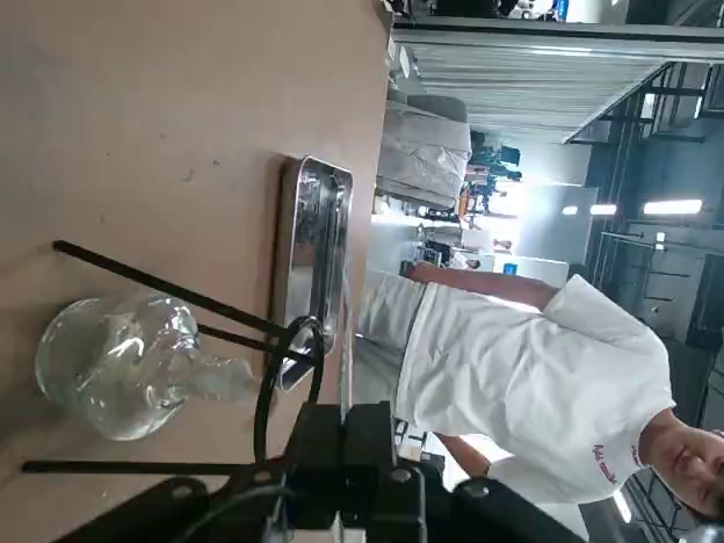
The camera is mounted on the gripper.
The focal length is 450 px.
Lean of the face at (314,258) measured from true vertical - 90°
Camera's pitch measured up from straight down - 77°
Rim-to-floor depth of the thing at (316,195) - 2.1 centimetres
